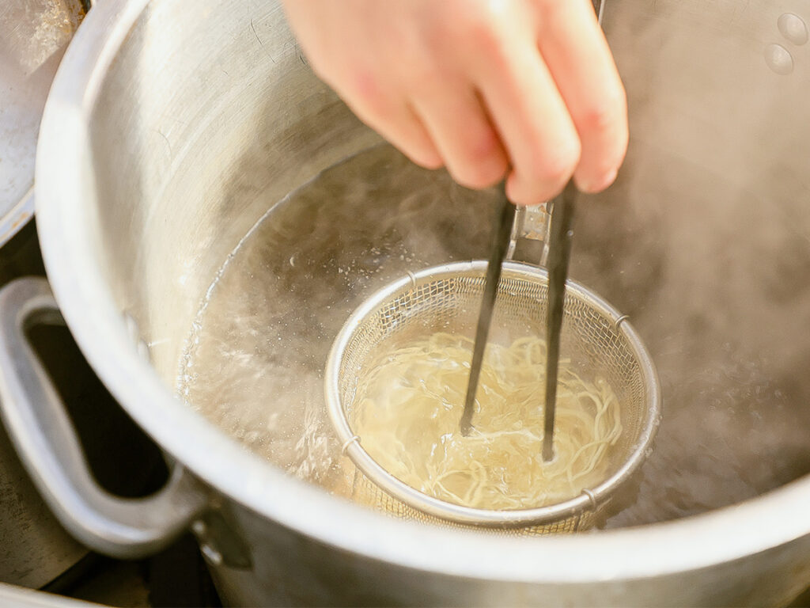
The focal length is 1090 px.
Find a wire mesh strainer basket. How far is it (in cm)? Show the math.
Location: (510, 322)
Edges: (328, 361), (659, 402)
Size in the image = √((659 - 328)² + (402 - 361)²) = 334 px
True size ≈ 14.6 cm
Distance from the camera = focal length × true size / size in the image = 1090 × 14.6 / 334 = 47.6 cm
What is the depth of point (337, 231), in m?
0.525
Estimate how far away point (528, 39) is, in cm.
29.5
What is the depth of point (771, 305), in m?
0.491
